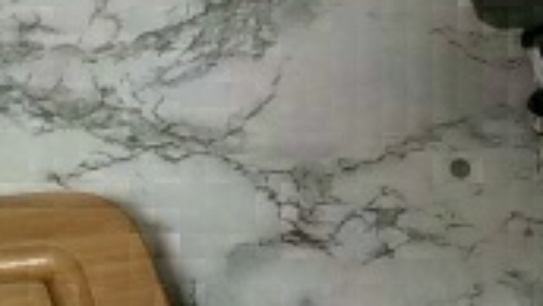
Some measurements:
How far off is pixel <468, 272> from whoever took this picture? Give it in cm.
26.5 cm
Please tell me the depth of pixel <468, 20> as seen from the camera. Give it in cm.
30.4 cm
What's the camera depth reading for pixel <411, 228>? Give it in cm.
27.2 cm
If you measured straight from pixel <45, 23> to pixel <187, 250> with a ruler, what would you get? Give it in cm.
8.5 cm
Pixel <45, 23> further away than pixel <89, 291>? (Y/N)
Y
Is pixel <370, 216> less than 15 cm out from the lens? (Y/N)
N
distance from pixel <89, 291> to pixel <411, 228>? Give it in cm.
8.8 cm
